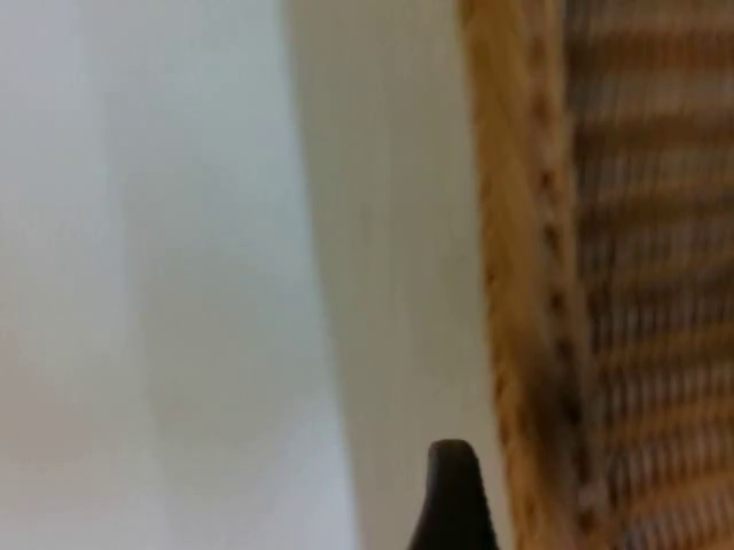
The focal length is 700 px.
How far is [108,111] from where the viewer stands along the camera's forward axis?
0.186 metres

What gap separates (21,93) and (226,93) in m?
0.051

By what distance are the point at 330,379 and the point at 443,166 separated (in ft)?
0.240

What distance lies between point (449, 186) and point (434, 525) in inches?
5.61

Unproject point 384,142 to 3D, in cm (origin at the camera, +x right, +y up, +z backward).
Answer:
(0.4, 4.3, -21.0)

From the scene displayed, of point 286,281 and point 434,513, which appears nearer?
point 434,513

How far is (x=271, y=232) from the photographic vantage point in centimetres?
19.9

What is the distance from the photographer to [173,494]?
191mm

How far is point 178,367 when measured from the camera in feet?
0.628

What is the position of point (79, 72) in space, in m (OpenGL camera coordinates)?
(-0.076, 0.056, -0.184)

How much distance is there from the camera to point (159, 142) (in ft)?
0.625

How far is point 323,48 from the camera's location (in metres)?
0.204

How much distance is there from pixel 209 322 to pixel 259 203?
0.036 meters

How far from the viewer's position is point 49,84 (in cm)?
18.2

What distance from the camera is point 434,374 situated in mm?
215

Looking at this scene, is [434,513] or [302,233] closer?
[434,513]

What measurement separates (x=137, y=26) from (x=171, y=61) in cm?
1.2

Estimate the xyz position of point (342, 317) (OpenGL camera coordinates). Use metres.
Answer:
(-0.009, -0.009, -0.206)

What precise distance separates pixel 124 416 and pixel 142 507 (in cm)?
2.5

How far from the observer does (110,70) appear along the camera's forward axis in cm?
18.7

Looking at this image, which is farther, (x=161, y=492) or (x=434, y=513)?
(x=161, y=492)
